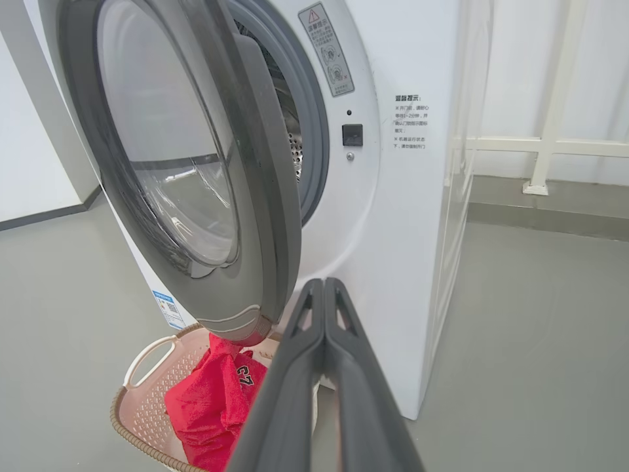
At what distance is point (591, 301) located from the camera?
67.0 cm

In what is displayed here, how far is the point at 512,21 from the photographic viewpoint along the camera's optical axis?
0.823 metres

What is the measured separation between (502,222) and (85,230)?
1531mm

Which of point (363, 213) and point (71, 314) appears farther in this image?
point (71, 314)

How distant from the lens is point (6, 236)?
1.336 metres

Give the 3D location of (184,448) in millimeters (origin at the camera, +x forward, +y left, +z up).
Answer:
(438, 181, -296)

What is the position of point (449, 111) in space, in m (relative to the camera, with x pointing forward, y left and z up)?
(0.264, -0.112, 0.103)

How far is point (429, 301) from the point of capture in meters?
0.352

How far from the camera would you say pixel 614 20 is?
74.7cm

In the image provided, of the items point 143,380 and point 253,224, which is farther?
point 143,380

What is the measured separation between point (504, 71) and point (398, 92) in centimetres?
84.0

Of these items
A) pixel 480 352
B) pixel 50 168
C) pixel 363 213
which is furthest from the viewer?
pixel 50 168

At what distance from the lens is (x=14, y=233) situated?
1.349 metres

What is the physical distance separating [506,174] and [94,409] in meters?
1.235

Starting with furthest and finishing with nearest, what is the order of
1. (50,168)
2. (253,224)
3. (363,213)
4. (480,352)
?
(50,168) > (480,352) > (363,213) > (253,224)

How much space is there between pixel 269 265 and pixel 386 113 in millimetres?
169

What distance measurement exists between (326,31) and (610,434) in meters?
0.640

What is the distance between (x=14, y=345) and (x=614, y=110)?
5.480 feet

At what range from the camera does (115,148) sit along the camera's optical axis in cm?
46.7

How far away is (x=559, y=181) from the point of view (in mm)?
1024

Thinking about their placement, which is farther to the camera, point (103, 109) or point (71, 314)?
point (71, 314)

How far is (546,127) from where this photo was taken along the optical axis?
86.0 centimetres

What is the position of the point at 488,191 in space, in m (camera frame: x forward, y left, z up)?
(1.005, -0.550, 0.139)
